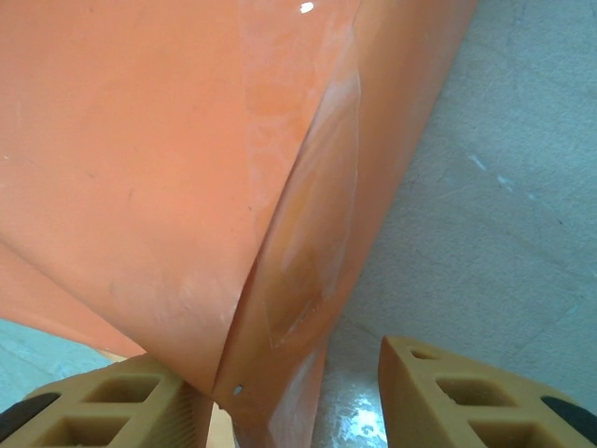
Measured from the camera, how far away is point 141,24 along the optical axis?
0.227 feet

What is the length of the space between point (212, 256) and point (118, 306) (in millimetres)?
22

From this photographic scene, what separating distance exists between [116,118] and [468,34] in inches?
4.22

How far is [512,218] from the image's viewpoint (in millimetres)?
108

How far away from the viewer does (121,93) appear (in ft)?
0.228

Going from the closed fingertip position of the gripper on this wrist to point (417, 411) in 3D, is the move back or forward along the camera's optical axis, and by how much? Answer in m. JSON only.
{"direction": "back", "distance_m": 0.027}

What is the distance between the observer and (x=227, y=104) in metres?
0.061

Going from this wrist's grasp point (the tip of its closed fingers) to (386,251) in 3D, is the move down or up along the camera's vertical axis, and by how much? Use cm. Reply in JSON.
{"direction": "up", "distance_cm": 2.4}

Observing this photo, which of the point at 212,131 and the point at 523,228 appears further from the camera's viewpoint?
the point at 523,228

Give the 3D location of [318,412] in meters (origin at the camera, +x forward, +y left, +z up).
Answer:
(0.125, -0.008, -0.065)

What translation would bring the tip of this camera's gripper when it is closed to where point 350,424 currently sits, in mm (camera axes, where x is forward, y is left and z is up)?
(28, -17, -34)

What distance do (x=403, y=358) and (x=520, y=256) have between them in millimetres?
55

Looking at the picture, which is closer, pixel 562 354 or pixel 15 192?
pixel 15 192

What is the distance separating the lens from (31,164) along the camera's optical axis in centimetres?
7.7

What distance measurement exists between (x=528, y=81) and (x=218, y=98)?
9.7 centimetres

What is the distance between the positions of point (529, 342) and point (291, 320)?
8.0 centimetres

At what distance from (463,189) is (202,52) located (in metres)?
0.086

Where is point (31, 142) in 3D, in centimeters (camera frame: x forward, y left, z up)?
(7.8, 5.7, 1.7)

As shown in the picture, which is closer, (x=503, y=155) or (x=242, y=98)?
(x=242, y=98)

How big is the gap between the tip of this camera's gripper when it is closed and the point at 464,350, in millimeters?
53

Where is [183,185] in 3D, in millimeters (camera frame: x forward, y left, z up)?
(63, 19, 6)

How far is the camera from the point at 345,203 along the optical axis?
0.064 metres

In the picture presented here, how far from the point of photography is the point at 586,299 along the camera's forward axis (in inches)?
3.94

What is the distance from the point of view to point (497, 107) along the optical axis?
0.364ft

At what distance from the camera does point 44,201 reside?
7.6 centimetres
